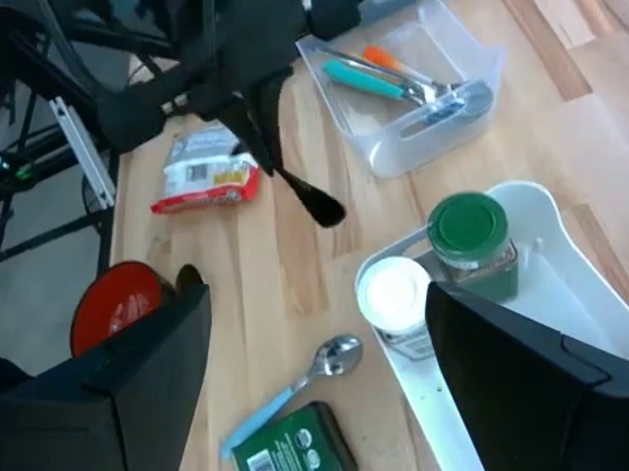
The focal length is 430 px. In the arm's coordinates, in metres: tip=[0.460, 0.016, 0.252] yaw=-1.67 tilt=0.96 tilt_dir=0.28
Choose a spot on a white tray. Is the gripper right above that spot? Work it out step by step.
White tray: at (569, 300)
Where the gripper would land: (469, 410)
Error right in the picture ≈ 0.082 m
Error up in the picture ≈ 0.069 m
Picture right, in the arm's axes = (cos(yaw), sin(yaw)) = (cos(-1.67), sin(-1.67)) = (-0.099, -0.995)
Picture up, in the arm's axes = (-sin(yaw), cos(yaw)) = (0.995, -0.099)
Move = error right * picture right + error up * picture up = 0.082 * (-0.099, -0.995) + 0.069 * (0.995, -0.099) = (0.061, -0.088) m
Target = tip + move = (0.460, 0.016) + (0.061, -0.088) = (0.521, -0.072) m
Distance to move = sqrt(0.061^2 + (-0.088)^2) = 0.107 m
Lined up (within 0.02 m)? 0.107 >= 0.02, so no
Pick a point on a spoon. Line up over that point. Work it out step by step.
Spoon: at (337, 357)
Where the gripper would land: (469, 410)
Error right in the picture ≈ -0.093 m
Error up in the picture ≈ 0.046 m
Picture right, in the arm's axes = (cos(yaw), sin(yaw)) = (cos(-1.67), sin(-1.67)) = (-0.099, -0.995)
Picture up, in the arm's axes = (-sin(yaw), cos(yaw)) = (0.995, -0.099)
Move = error right * picture right + error up * picture up = -0.093 * (-0.099, -0.995) + 0.046 * (0.995, -0.099) = (0.055, 0.088) m
Target = tip + move = (0.460, 0.016) + (0.055, 0.088) = (0.515, 0.104) m
Distance to move = sqrt(0.055^2 + 0.088^2) = 0.104 m
Lined up before moving (within 0.02 m)? 0.104 >= 0.02, so no
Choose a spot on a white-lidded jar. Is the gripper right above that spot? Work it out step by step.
White-lidded jar: at (396, 278)
Where the gripper would land: (469, 410)
Error right in the picture ≈ -0.013 m
Error up in the picture ≈ 0.063 m
Picture right, in the arm's axes = (cos(yaw), sin(yaw)) = (cos(-1.67), sin(-1.67)) = (-0.099, -0.995)
Picture up, in the arm's axes = (-sin(yaw), cos(yaw)) = (0.995, -0.099)
Move = error right * picture right + error up * picture up = -0.013 * (-0.099, -0.995) + 0.063 * (0.995, -0.099) = (0.064, 0.007) m
Target = tip + move = (0.460, 0.016) + (0.064, 0.007) = (0.524, 0.023) m
Distance to move = sqrt(0.064^2 + 0.007^2) = 0.064 m
Lined up (within 0.02 m)? 0.064 >= 0.02, so no
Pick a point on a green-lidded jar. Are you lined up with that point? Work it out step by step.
Green-lidded jar: at (471, 244)
Where the gripper would land: (469, 410)
Error right in the picture ≈ 0.031 m
Error up in the picture ≈ 0.075 m
Picture right, in the arm's axes = (cos(yaw), sin(yaw)) = (cos(-1.67), sin(-1.67)) = (-0.099, -0.995)
Picture up, in the arm's axes = (-sin(yaw), cos(yaw)) = (0.995, -0.099)
Move = error right * picture right + error up * picture up = 0.031 * (-0.099, -0.995) + 0.075 * (0.995, -0.099) = (0.072, -0.038) m
Target = tip + move = (0.460, 0.016) + (0.072, -0.038) = (0.532, -0.022) m
Distance to move = sqrt(0.072^2 + (-0.038)^2) = 0.081 m
Lined up (within 0.02 m)? 0.081 >= 0.02, so no
